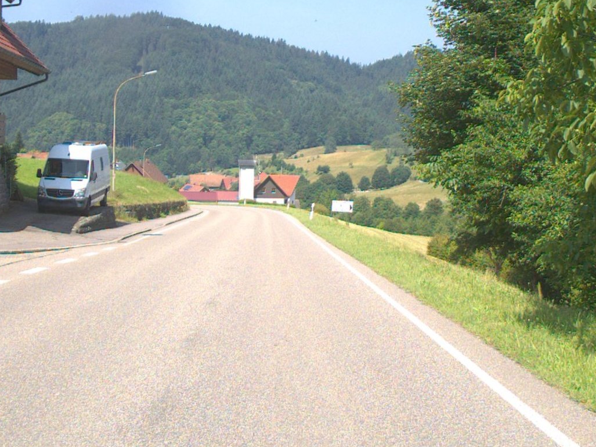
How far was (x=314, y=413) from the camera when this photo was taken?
6766 mm

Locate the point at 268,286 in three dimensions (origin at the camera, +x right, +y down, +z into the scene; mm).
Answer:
(-498, 995, 15629)

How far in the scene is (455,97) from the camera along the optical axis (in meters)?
23.4

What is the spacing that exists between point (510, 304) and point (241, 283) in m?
5.06

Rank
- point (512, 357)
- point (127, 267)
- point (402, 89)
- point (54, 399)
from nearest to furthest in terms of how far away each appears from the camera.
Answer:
point (54, 399) → point (512, 357) → point (127, 267) → point (402, 89)

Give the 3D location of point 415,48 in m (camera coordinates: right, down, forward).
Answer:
(3.17, -4.51, 25.26)

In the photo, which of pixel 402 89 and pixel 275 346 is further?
pixel 402 89

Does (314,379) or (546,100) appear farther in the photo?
(546,100)

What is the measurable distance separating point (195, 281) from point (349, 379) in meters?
8.78

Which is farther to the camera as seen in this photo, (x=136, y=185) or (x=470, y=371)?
(x=136, y=185)

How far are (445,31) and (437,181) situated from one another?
505 cm

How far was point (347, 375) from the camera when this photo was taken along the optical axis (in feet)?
26.4

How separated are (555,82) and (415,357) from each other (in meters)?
2.85

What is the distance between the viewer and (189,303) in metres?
13.0

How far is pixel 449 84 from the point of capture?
22923 mm

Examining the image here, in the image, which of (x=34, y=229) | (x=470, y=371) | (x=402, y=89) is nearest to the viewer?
(x=470, y=371)

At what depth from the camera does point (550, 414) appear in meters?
6.74

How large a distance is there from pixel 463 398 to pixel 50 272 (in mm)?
11578

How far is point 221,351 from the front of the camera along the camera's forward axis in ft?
29.9

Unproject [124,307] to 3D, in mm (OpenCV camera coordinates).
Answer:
(-2325, 1066, 12536)

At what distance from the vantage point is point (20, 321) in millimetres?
10969

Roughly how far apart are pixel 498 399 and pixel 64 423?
325cm

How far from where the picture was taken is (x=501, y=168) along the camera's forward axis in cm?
2089
